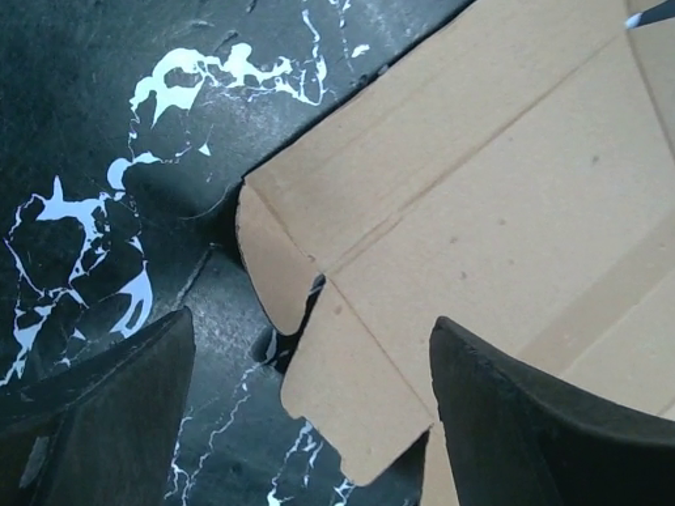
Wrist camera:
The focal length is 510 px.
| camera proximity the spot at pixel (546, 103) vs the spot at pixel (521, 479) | spot at pixel (521, 479) |
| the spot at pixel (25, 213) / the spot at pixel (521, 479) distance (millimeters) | 151 |
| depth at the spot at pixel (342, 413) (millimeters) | 200 |
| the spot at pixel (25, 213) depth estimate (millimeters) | 152 |
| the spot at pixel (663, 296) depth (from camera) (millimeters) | 295 |
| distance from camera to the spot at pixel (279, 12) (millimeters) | 168 |
